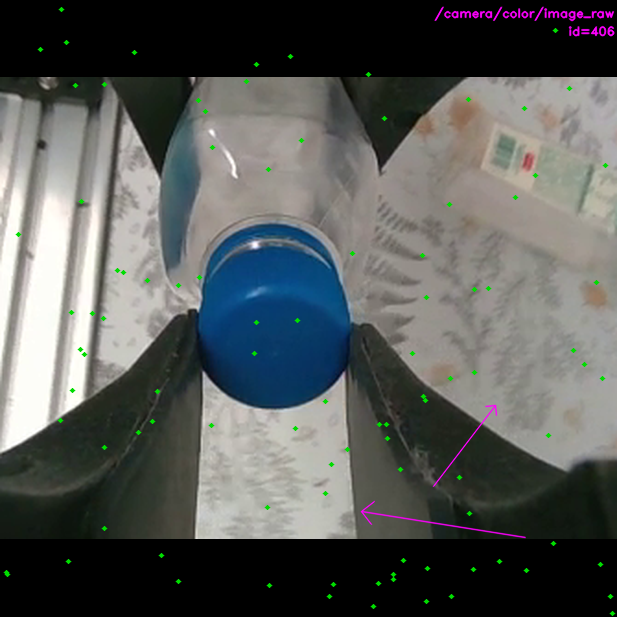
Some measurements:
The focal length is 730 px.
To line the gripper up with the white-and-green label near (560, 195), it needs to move 17.5 centimeters to the right.
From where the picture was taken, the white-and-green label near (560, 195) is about 46.1 centimeters away.
